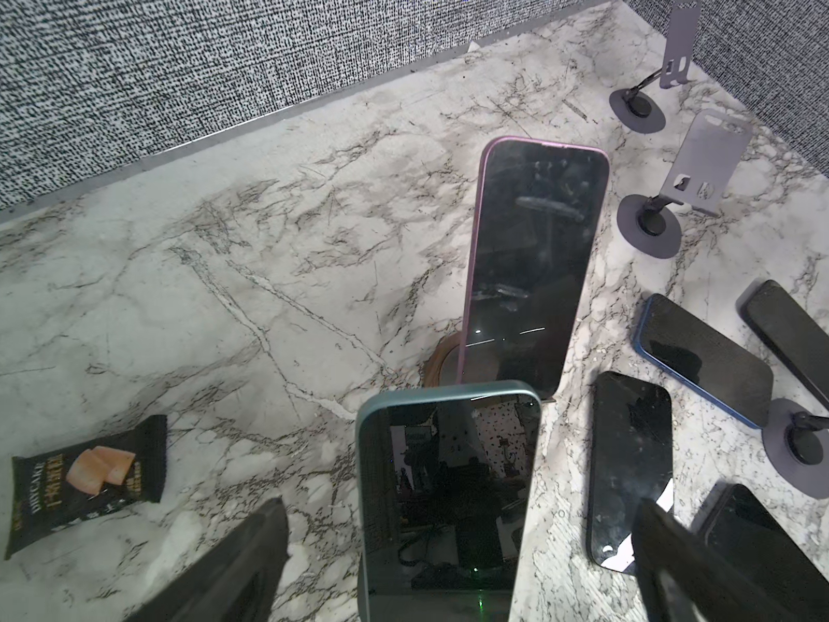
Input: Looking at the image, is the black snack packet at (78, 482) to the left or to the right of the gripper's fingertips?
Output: left
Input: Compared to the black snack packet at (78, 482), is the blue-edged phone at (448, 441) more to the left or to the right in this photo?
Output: right
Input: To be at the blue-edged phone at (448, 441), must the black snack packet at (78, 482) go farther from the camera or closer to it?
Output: closer
